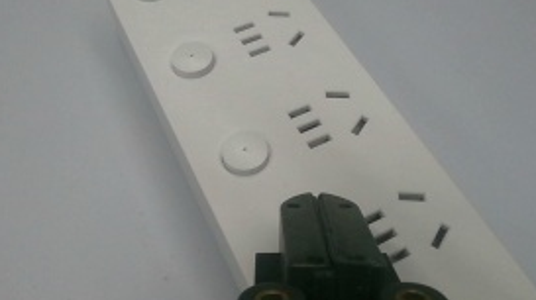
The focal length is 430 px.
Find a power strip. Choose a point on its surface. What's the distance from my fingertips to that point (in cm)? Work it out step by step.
Where the fingertips would meet: pixel (302, 228), depth ≈ 11.2 cm
Power strip: pixel (287, 128), depth ≈ 13.1 cm
Forward = object depth - fingertip depth = 13.1 - 11.2 = 1.9 cm
Right of the fingertips ≈ -0.3 cm
Down from the fingertips ≈ -3.0 cm
Straight-line distance = √(forward² + right² + down²) = √(1.9² + (-0.3)² + (-3.0)²) = 3.6 cm
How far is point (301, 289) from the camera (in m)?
0.073
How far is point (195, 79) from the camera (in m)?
0.140
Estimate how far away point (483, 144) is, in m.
0.168
